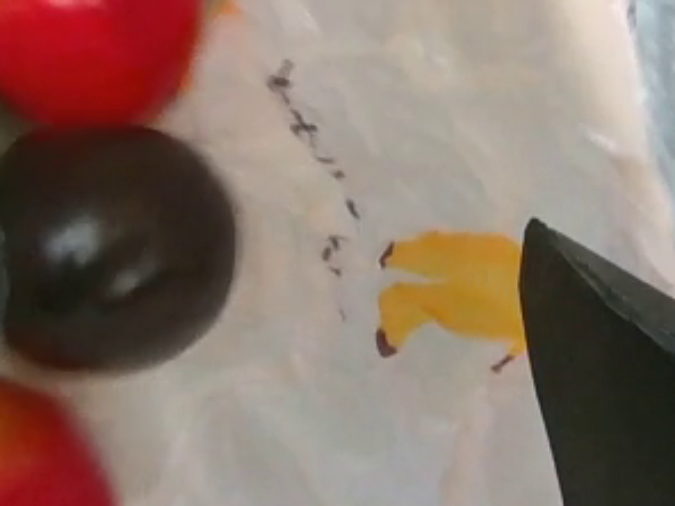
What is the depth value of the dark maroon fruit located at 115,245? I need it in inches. about 8.3 inches
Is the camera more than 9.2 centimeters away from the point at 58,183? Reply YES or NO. YES
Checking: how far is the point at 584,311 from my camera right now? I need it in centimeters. about 11.9 centimeters
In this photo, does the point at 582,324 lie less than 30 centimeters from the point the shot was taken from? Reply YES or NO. YES
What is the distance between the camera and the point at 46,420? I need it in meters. about 0.234 meters
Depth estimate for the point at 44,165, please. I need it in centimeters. about 21.3 centimeters
